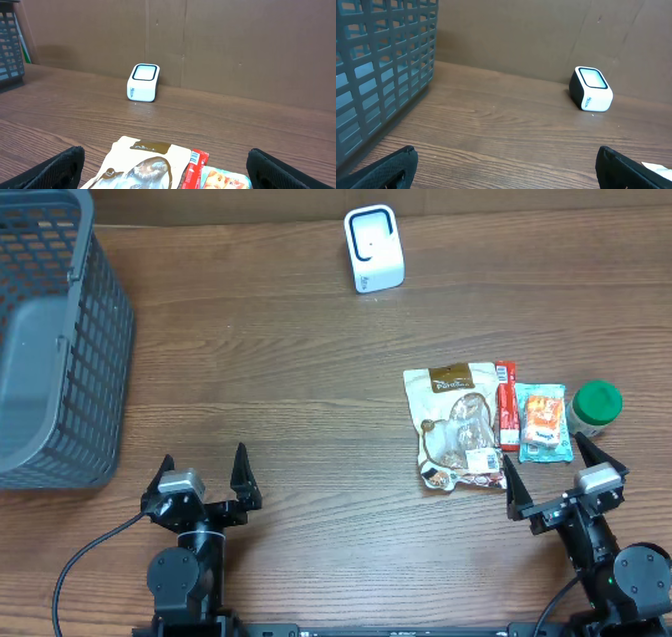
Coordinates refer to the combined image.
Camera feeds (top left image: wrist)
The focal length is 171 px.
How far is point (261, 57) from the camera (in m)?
0.517
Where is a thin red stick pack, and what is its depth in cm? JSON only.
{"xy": [192, 168], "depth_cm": 29.9}
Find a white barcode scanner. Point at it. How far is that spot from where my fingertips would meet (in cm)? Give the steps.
Where the fingertips would meet: at (166, 156), depth: about 9.5 cm
White barcode scanner: at (143, 83), depth: about 51.7 cm
Forward = object depth - fingertip depth = 51.7 - 9.5 = 42.2 cm
Right of the fingertips: about -6.9 cm
Down from the fingertips: about -6.7 cm
Distance = sqrt(forward^2 + right^2 + down^2) = sqrt(42.2^2 + (-6.9)^2 + (-6.7)^2) = 43.3 cm
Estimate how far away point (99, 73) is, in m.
0.762
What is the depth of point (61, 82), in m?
0.662
